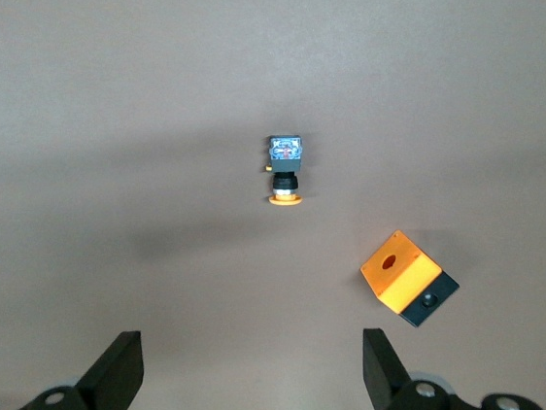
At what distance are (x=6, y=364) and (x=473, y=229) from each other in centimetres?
63.9

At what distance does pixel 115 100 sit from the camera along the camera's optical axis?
411 mm

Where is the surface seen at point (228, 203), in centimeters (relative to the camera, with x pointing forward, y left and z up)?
(45.3, 5.3, 0.2)

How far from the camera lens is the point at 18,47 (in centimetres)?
39.0

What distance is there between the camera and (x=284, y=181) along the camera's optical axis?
1.391 feet

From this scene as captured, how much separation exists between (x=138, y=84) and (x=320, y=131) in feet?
0.682

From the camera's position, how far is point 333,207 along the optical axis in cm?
46.1

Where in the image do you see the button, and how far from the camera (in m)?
[285, 171], 0.425 m

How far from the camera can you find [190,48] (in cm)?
39.9

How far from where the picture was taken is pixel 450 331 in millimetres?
525

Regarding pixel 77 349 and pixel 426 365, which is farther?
pixel 426 365

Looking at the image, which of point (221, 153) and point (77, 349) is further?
point (77, 349)

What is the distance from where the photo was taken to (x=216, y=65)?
405mm

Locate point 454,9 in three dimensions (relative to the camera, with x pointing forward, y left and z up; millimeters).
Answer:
(399, -197, 213)

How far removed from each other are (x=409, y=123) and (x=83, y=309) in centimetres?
46.6

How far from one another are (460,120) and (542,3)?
0.483 feet

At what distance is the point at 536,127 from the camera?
44.3 centimetres

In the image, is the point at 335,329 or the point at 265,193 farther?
the point at 335,329
